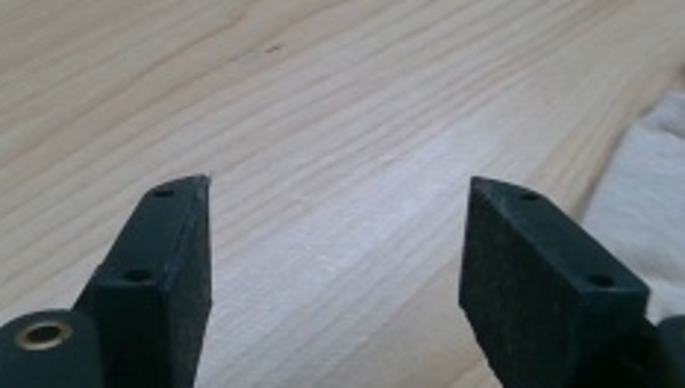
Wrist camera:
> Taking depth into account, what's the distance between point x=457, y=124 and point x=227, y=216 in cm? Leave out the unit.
7.8
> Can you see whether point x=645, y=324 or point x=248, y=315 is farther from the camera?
point x=248, y=315
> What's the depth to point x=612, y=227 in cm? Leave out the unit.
17.7
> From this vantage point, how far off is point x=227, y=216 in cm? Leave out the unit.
17.7
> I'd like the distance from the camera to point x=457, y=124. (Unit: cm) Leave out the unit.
20.3
